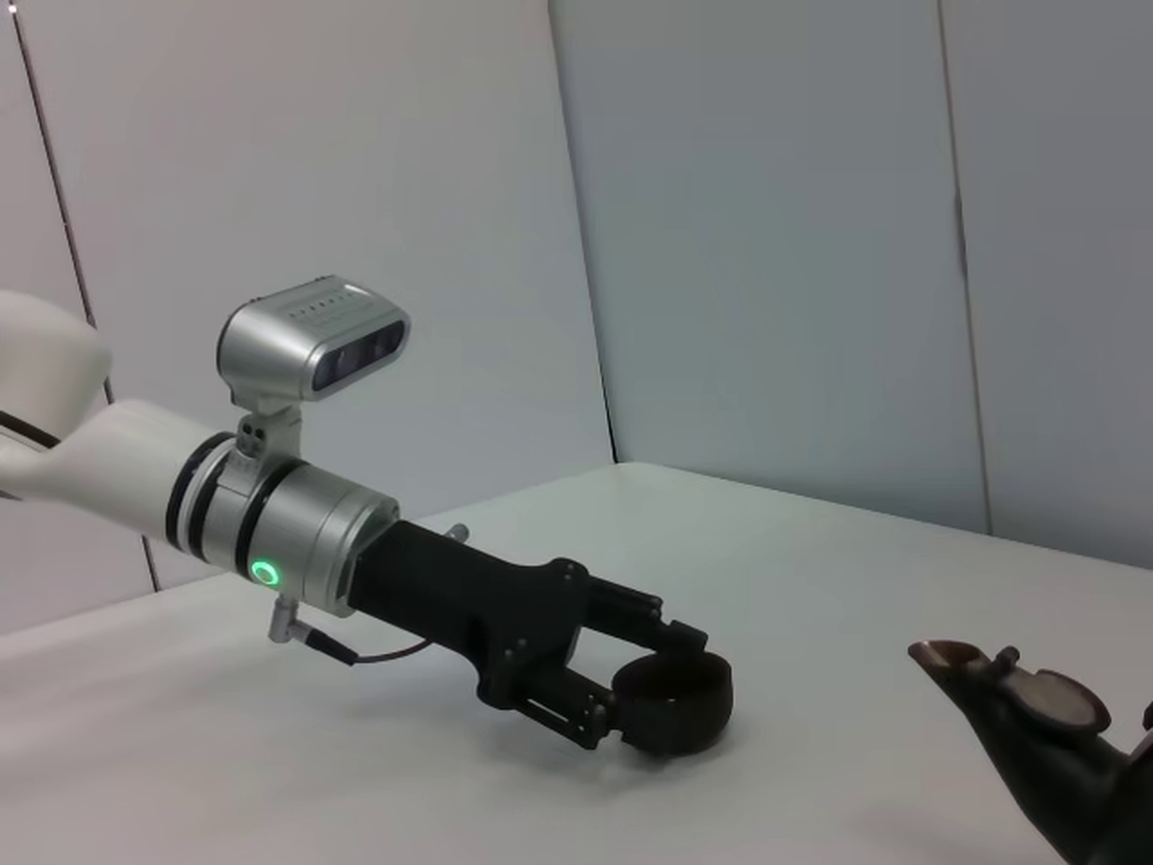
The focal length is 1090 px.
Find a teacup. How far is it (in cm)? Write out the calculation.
Pixel: (669, 700)
Endpoints: (614, 708), (731, 700)
Span in the image = sqrt((731 - 614)^2 + (708 - 700)^2) = 117 px
Physical span ≈ 4.9 cm
Distance = focal length * physical span / span in the image = 1090 * 4.9 / 117 = 45.6 cm
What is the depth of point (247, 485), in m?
0.457
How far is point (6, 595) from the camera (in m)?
0.755
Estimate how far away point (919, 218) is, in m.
0.660
